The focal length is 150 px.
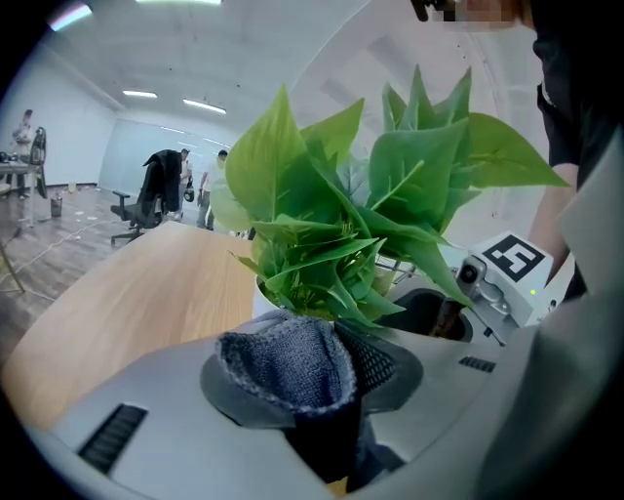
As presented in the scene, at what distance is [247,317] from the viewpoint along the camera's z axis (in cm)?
23.3

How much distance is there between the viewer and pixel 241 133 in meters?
3.548

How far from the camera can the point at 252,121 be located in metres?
3.341

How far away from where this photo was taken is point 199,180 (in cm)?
351.3

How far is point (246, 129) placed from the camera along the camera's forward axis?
11.430ft
